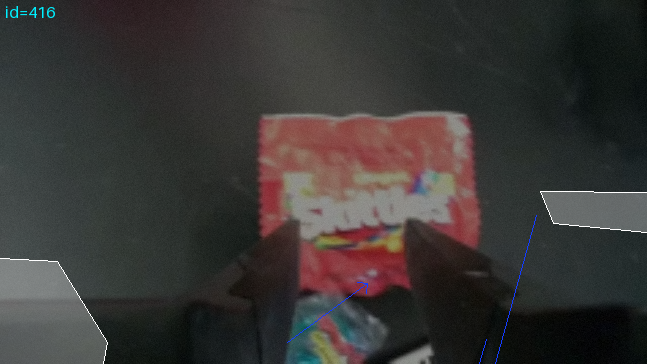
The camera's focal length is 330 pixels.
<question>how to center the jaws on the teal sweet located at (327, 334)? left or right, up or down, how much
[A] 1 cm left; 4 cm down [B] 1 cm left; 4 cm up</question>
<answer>[A]</answer>
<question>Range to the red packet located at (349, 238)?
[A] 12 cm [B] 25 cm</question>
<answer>[A]</answer>
